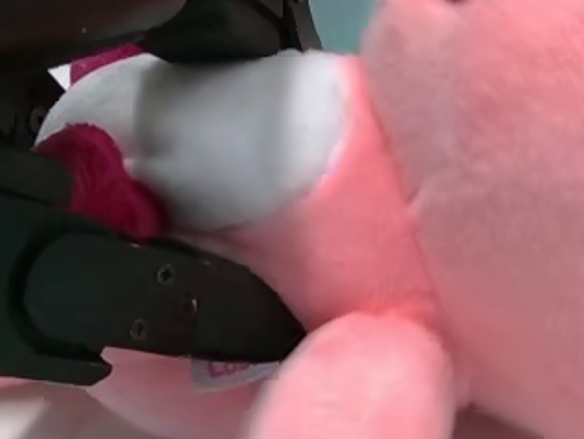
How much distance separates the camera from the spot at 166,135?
12.2 cm
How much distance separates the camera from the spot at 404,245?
11.8 cm
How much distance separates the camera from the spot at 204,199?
11.9 cm
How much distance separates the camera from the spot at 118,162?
11.7 cm
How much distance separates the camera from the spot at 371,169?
11.6 cm
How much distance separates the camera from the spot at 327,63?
12.5 cm
